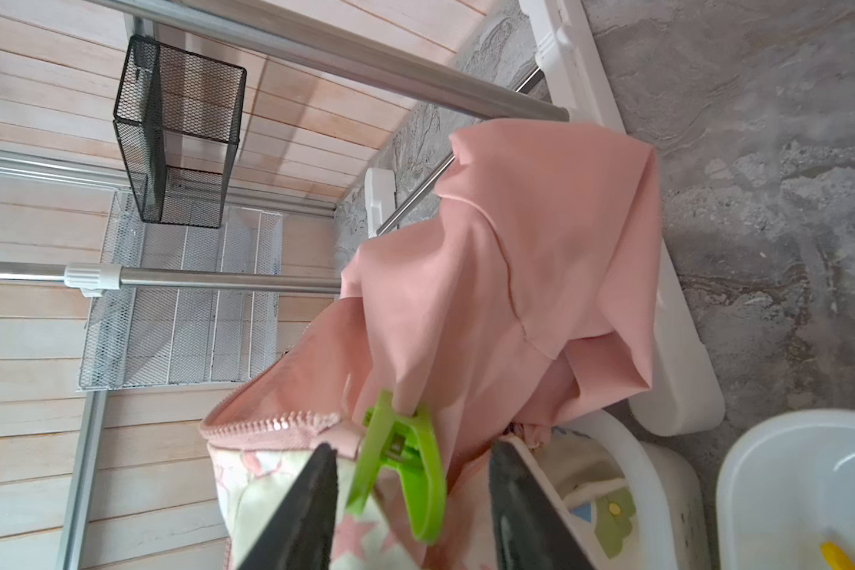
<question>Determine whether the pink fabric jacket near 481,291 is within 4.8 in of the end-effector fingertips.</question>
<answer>Yes.</answer>
